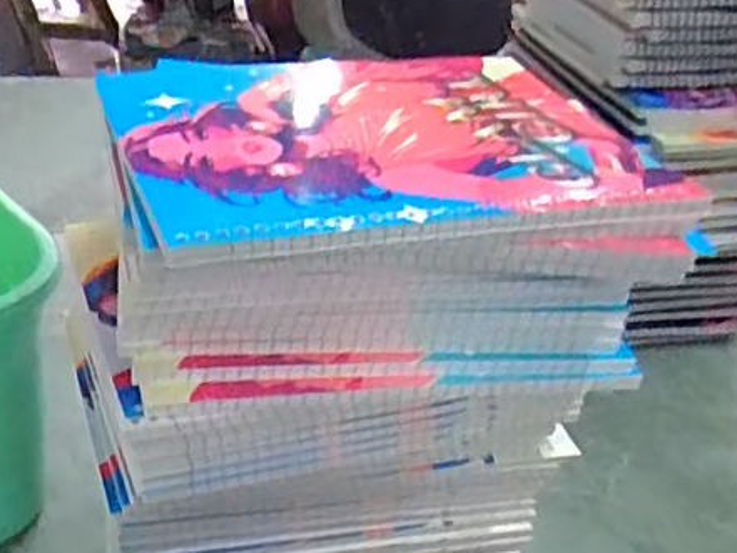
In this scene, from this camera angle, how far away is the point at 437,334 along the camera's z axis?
36.2 cm

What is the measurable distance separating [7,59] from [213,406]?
1.972 metres

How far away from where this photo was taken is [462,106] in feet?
1.313

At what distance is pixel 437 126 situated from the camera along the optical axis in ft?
1.242

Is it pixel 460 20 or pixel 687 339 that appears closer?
pixel 687 339

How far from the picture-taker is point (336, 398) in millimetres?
344

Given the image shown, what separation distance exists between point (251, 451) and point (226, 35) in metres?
2.533

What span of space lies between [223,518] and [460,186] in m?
0.181

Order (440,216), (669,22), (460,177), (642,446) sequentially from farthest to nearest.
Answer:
(642,446), (669,22), (460,177), (440,216)

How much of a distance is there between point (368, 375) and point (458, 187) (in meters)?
0.078

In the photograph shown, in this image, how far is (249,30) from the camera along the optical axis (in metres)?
2.772

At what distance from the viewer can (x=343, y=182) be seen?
32.4cm

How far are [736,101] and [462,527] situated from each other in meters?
0.392

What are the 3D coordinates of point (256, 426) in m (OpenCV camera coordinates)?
(-0.042, 0.056, 0.344)

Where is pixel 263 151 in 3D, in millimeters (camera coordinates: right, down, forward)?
(-39, -46, 342)

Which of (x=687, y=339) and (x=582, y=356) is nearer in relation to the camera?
(x=582, y=356)

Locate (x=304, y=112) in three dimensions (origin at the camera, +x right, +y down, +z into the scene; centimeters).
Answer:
(-2.6, -6.5, 37.6)

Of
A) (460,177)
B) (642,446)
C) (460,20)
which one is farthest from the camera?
(460,20)

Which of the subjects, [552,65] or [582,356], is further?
[552,65]

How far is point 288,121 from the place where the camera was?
1.209 feet

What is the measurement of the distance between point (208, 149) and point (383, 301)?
8.6 centimetres

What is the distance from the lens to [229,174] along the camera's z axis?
320mm

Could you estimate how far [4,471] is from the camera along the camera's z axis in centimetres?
52.8
